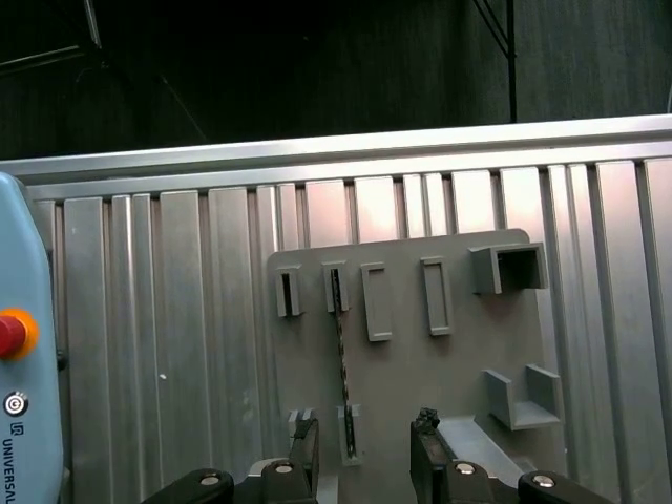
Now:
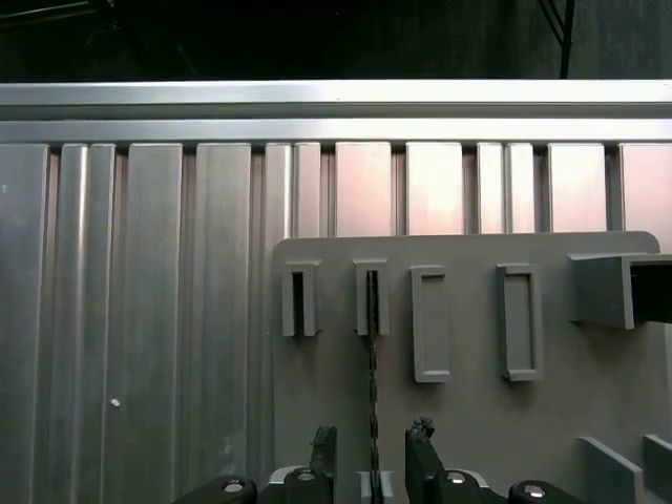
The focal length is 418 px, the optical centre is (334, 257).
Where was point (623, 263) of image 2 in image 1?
[491, 252]
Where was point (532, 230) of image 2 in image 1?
[445, 233]
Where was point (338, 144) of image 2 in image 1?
[307, 183]
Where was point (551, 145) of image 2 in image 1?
[453, 173]
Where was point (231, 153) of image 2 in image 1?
[233, 194]
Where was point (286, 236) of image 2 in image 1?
[275, 250]
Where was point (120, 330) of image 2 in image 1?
[164, 323]
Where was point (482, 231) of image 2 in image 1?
[410, 236]
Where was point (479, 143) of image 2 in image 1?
[404, 175]
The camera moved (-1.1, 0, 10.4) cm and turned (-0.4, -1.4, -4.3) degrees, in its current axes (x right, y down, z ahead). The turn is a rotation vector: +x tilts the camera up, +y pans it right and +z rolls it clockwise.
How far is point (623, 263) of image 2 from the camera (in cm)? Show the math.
In image 1: (491, 252)
Lens distortion: small
Corrected for the turn = (491, 252) rotated by (0.4, 1.4, 4.3) degrees = (503, 261)
Shift in x = 503 − 623 = -120 px
Pixels from centre = 503 − 334 = 169 px
Depth = (focal length × move right − pixels from centre × move ahead) / shift = (418 × (-1.1) − 169 × 10.4) / (-120) = (-459.8 − 1757.6) / (-120) = -2217.4 / (-120) = 18.5 cm
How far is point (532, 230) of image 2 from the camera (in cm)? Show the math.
In image 1: (445, 233)
Lens distortion: small
Corrected for the turn = (445, 233) rotated by (0.4, 1.4, 4.3) degrees = (458, 239)
Shift in x = 458 − 532 = -74 px
Pixels from centre = 458 − 334 = 124 px
Depth = (focal length × move right − pixels from centre × move ahead) / shift = (418 × (-1.1) − 124 × 10.4) / (-74) = (-459.8 − 1289.6) / (-74) = -1749.4 / (-74) = 23.6 cm
